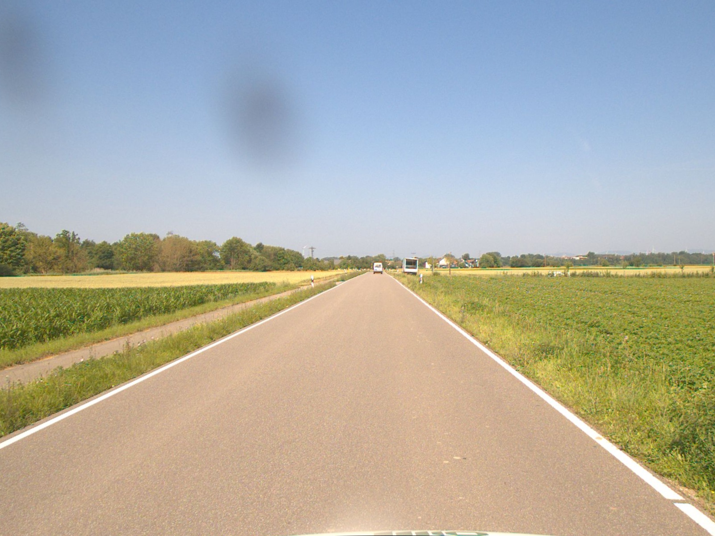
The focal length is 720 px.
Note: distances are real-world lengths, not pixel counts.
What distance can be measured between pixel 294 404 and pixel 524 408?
258 centimetres

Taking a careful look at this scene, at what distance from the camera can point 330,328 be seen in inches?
726

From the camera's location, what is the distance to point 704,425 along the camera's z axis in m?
5.54

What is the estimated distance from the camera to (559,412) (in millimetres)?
7669

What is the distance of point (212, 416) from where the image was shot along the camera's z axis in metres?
7.74

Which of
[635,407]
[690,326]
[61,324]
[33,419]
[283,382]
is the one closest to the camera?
[635,407]

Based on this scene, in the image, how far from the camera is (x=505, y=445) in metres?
6.23

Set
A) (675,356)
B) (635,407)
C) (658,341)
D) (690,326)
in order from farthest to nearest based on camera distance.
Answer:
(690,326), (658,341), (675,356), (635,407)

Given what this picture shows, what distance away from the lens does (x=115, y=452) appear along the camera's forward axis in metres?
6.33

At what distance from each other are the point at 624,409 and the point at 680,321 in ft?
51.9

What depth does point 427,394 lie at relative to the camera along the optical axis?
28.4 feet

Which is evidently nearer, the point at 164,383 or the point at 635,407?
the point at 635,407

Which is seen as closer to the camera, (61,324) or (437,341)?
(437,341)

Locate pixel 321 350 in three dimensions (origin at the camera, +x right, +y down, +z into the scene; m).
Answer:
(-0.66, 1.46, 13.37)

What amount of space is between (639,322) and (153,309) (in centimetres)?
1855

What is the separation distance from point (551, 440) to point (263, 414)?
10.0 ft

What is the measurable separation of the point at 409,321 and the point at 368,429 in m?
13.0

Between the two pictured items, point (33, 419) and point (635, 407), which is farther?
point (33, 419)

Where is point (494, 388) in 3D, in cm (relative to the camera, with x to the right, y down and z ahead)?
(174, 146, 913)

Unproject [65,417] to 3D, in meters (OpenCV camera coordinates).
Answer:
(-3.24, 1.58, 8.18)

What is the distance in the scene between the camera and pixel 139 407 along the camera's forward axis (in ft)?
28.1

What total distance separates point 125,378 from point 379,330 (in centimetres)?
747

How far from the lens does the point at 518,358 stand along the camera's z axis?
37.7 ft
